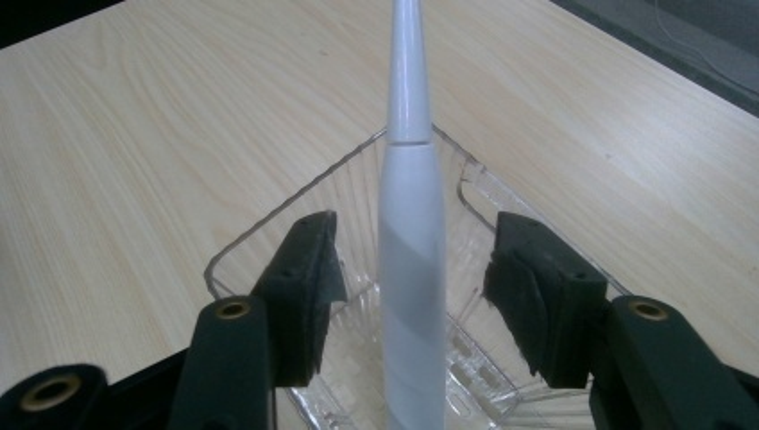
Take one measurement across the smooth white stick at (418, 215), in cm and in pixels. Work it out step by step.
Real span ≈ 2.1 cm
Opposite edges: (380, 215), (443, 215)
Span in pixels = 443 - 380 = 63 px
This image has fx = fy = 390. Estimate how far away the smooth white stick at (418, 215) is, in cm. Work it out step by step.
Depth = focal length · real span / span in pixels = 390 · 2.1 / 63 = 13.0 cm
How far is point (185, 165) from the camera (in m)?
0.271
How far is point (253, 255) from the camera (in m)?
0.128
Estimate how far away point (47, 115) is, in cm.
29.7
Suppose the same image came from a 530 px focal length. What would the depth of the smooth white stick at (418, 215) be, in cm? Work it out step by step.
Depth = focal length · real span / span in pixels = 530 · 2.1 / 63 = 17.7 cm
